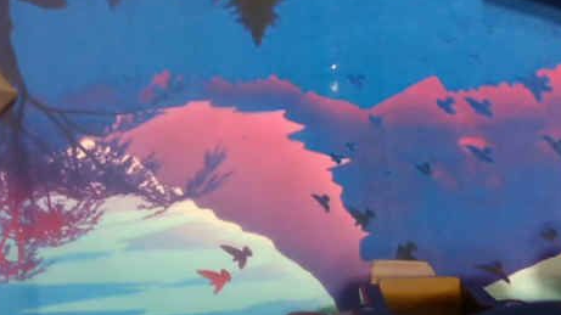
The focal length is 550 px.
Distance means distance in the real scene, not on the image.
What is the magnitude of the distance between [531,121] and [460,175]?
53mm

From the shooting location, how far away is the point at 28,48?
0.353m

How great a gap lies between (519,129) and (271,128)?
14.8 centimetres

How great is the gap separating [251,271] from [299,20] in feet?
0.509

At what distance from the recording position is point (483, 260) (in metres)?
0.319

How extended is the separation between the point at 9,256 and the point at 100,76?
12.4 cm

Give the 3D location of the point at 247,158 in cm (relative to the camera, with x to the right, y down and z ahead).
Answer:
(-2.0, 0.1, 33.6)

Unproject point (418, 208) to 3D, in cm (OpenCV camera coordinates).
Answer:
(8.2, 3.1, 32.4)

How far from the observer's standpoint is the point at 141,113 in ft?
1.129

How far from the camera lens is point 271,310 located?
33.3cm

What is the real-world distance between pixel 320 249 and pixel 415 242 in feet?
0.188

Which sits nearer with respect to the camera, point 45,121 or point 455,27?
point 455,27

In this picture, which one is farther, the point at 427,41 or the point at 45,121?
the point at 45,121

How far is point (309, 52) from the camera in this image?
1.091ft

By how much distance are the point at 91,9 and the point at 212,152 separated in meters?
0.114

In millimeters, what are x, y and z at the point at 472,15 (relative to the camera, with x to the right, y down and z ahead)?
(114, -85, 321)

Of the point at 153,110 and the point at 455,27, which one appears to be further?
the point at 153,110

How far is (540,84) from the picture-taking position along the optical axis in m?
0.316

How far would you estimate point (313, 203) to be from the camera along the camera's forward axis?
331 millimetres

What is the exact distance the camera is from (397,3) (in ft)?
1.072

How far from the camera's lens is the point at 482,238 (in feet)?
1.046
